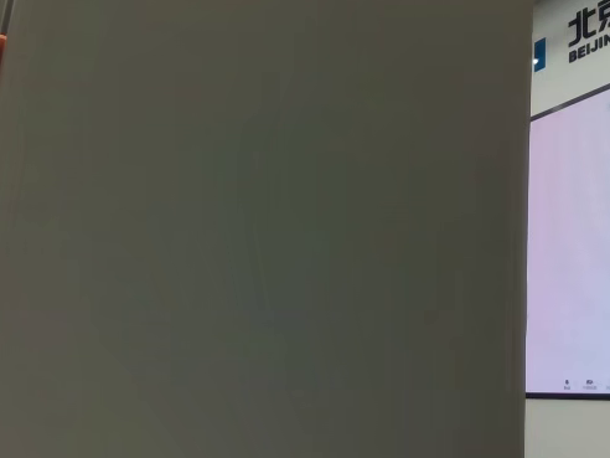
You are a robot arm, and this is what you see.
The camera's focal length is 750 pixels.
Which is closer to the camera if you compare the spot at pixel (x=365, y=169) and the spot at pixel (x=544, y=39)? spot at pixel (x=365, y=169)
Can you tell if the spot at pixel (x=599, y=68) is closer to the camera than the spot at pixel (x=269, y=440)? True or false? False
So how far away from us is the spot at pixel (x=112, y=269) in this picture in cm? 43.9
Depth estimate for the spot at pixel (x=363, y=15), please. Report lengths in cm. 55.4
What's the camera depth reading for the spot at pixel (x=139, y=78) in cm? 46.3
How much distance lies between the spot at pixel (x=363, y=15) and the spot at pixel (x=544, y=39), point to point in cm? 638.8
